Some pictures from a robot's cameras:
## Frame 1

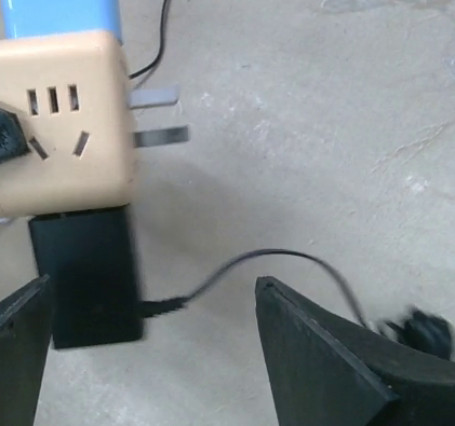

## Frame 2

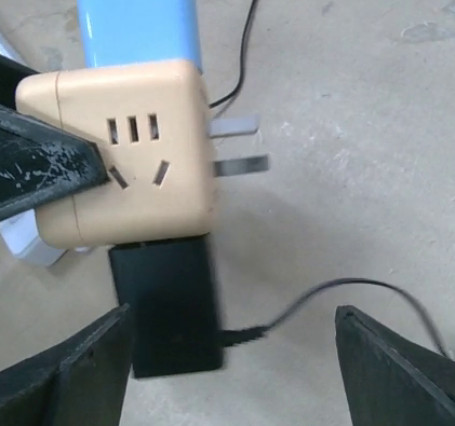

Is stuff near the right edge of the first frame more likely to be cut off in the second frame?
Yes
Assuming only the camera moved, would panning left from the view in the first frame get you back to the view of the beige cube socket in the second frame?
Yes
